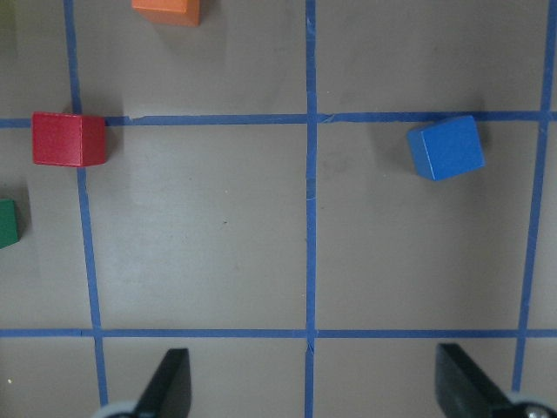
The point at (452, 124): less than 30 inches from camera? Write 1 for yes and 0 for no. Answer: 1
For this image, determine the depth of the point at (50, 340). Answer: Approximately 18.5 inches.
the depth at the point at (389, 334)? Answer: Looks like 18.0 inches.
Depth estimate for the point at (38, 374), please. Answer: 18.8 inches or so.
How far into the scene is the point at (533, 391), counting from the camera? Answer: Roughly 18.3 inches from the viewpoint.
